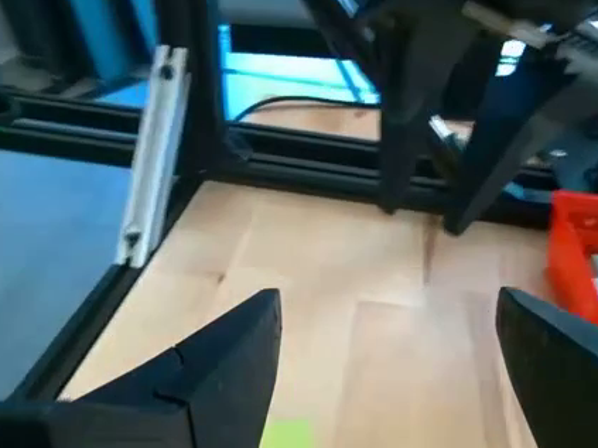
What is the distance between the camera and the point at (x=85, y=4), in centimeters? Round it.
229cm, roughly.
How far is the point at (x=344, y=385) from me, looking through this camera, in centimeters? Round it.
Close to 25cm.
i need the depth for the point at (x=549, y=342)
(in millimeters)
About 76mm.
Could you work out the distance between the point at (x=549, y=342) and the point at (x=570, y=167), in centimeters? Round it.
About 37cm apart.
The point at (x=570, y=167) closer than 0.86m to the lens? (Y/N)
Y
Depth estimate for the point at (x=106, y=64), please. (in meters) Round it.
2.49m.
